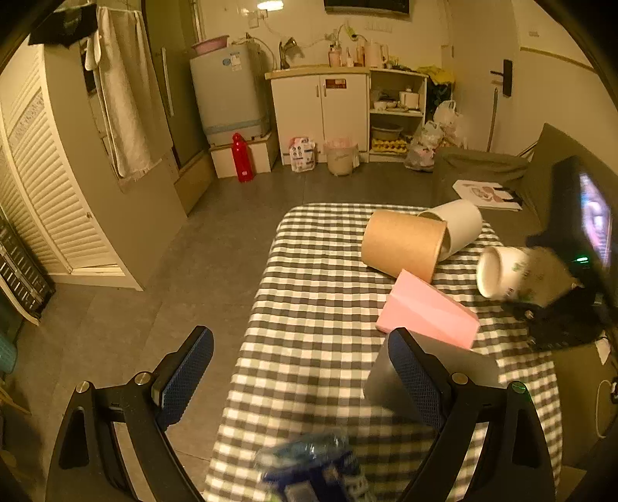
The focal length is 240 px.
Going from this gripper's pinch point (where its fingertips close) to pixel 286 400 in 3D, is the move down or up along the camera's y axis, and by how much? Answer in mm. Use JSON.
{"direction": "down", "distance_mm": 91}

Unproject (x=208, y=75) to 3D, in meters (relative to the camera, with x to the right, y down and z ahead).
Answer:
(-0.652, -1.349, 1.210)

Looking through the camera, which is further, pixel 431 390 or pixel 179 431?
pixel 179 431

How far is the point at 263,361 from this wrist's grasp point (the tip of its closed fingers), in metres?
0.12

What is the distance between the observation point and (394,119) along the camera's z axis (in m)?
1.61

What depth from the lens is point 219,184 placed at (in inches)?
68.75

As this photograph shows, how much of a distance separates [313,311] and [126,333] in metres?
1.01

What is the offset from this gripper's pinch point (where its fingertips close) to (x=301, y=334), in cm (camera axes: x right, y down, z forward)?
(0.3, 3.9, 11.3)

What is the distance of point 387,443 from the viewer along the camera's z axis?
0.499ft

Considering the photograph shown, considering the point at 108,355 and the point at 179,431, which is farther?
the point at 108,355

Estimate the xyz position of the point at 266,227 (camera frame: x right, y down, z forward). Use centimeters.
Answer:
(-17.6, -19.9, 126.2)

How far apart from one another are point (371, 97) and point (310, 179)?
0.91m

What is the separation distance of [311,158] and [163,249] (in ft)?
4.00

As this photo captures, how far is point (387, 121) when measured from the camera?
1625 mm

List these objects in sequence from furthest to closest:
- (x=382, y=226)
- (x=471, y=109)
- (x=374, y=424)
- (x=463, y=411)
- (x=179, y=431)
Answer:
(x=471, y=109) > (x=179, y=431) > (x=382, y=226) > (x=374, y=424) > (x=463, y=411)

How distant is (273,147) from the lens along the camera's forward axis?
1.75m

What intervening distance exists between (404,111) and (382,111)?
0.19 metres

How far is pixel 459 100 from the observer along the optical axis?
1.25 meters

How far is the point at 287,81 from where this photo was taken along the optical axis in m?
1.34

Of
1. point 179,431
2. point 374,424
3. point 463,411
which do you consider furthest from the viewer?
point 179,431

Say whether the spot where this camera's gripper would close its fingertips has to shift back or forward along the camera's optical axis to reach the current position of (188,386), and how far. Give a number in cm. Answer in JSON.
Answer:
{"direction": "back", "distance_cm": 5.3}

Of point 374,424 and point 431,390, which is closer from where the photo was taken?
point 431,390

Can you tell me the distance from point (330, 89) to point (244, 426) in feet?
6.11

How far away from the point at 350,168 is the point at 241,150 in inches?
31.43

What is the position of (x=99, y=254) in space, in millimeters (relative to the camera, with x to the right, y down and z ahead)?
(-1013, -49, 888)

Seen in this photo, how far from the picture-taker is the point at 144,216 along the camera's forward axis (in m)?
1.01

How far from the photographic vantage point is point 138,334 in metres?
0.83
